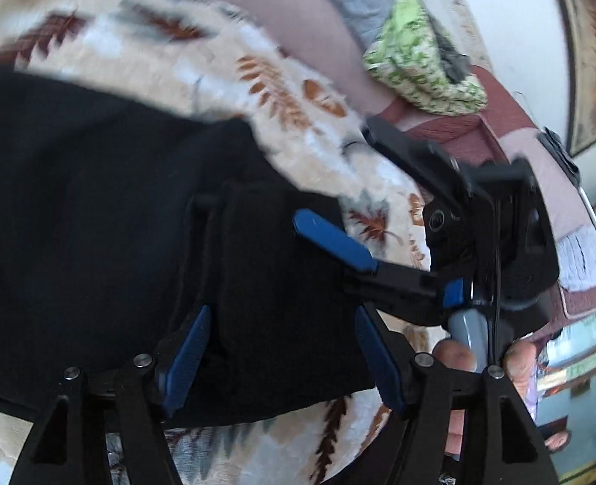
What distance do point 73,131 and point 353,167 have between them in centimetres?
38.2

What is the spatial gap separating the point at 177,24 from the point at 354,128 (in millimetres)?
392

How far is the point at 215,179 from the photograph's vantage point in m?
0.161

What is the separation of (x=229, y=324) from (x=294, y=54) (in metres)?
0.594

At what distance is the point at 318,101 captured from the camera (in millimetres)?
424

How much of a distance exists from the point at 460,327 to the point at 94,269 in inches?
7.65

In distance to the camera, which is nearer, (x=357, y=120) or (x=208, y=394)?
(x=208, y=394)

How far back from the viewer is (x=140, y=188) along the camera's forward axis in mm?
123

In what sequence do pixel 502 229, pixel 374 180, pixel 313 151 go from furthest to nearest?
pixel 374 180
pixel 313 151
pixel 502 229

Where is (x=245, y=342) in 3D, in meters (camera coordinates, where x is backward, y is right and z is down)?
(-0.130, -0.027, 0.053)

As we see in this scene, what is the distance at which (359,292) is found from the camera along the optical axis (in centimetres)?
18.0

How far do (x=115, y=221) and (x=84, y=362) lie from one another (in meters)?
0.070

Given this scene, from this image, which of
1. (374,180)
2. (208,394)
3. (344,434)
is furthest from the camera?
(374,180)

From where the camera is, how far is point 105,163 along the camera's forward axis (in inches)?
4.27

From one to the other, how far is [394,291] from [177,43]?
322 millimetres

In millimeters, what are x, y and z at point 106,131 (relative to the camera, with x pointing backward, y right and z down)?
(-109, -106, -62)

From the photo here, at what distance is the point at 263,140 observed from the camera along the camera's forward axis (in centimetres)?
25.6

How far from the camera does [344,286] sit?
185mm

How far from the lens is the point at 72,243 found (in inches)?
3.53

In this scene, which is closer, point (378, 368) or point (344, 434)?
point (378, 368)

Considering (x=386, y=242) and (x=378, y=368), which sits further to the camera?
(x=386, y=242)

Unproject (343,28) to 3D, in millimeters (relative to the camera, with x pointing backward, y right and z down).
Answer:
(-453, 113, -488)

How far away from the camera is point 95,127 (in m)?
0.102
